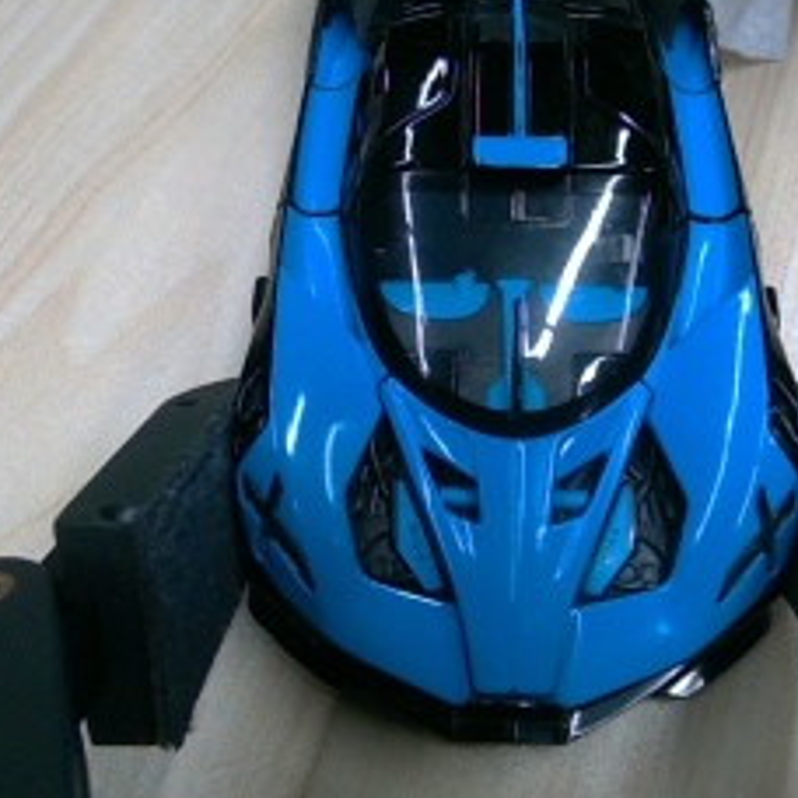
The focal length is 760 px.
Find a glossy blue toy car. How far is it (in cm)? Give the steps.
Position in the image: (516, 425)
Edges: (250, 350), (778, 350)
Size in pixels = 778 − 250 = 528 px
True size ≈ 5.9 cm
Depth = focal length × true size / size in pixels = 760 × 5.9 / 528 = 8.5 cm
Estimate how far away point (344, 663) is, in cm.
8.9
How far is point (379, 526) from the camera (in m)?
0.090
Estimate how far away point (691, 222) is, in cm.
8.7
